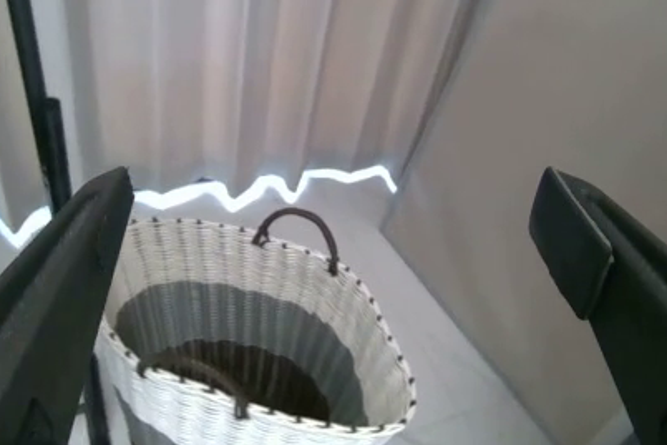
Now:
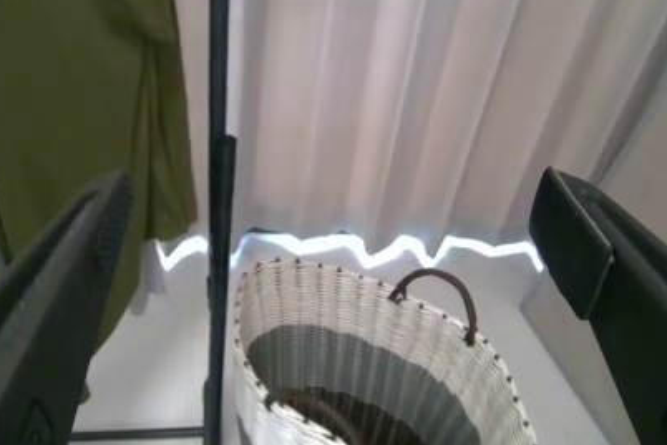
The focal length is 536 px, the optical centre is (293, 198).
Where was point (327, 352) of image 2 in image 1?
[200, 305]
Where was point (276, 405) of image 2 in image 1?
[149, 371]
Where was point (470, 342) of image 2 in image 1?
[334, 272]
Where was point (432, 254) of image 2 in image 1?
[293, 189]
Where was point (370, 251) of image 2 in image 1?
[233, 194]
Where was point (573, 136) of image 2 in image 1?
[409, 61]
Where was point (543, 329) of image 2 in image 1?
[400, 244]
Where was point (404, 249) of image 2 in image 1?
[266, 187]
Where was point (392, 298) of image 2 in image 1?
[255, 242]
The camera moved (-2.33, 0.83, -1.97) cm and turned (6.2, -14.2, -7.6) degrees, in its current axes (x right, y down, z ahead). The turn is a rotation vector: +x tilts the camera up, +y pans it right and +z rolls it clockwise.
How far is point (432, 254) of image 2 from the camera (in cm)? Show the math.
In image 1: (293, 189)
Lens distortion: small
Without the rotation = (293, 189) rotated by (-6.2, 14.2, 7.6) degrees = (426, 257)
Parallax in x = 426 - 432 = -6 px, too small to triangulate
Depth by eye ≈ 176.8 cm
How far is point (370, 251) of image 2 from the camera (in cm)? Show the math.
In image 1: (233, 194)
Lens distortion: small
Without the rotation = (233, 194) rotated by (-6.2, 14.2, 7.6) degrees = (363, 253)
Parallax in x = 363 - 370 = -7 px, too small to triangulate
Depth by eye ≈ 176.6 cm
